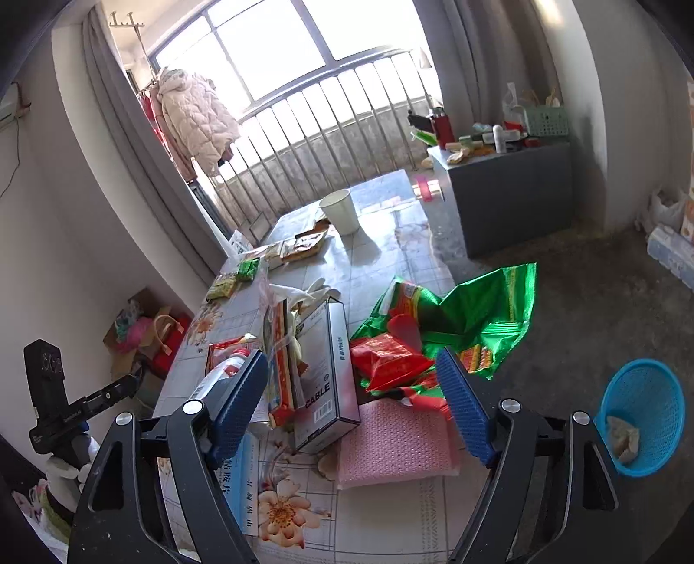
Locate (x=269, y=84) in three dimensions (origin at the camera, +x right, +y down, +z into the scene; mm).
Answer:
(-723, -1706, 1708)

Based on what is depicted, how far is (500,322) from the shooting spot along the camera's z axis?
0.687 ft

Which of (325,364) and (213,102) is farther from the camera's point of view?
(213,102)

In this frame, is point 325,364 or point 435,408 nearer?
point 435,408

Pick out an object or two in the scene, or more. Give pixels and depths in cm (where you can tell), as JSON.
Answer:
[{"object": "green foil bag", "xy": [469, 313], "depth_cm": 25.5}, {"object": "grey box marked CABLE", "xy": [327, 378]}, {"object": "blue basket", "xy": [642, 417]}]

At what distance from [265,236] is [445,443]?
2295 mm

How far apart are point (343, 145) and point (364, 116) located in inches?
12.31

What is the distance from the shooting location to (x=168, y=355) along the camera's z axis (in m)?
1.089

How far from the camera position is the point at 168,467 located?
0.898ft

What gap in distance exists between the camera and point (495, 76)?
760 mm

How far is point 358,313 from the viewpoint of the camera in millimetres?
382

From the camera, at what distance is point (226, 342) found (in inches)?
16.66

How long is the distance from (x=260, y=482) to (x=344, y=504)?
0.109 meters

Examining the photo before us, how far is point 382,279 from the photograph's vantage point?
16.34 inches

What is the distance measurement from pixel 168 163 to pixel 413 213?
1.229 meters

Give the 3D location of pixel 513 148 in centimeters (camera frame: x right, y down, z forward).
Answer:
(58.2, -50.0, 75.6)

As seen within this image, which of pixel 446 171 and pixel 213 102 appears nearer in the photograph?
pixel 446 171

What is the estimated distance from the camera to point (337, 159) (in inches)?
81.77
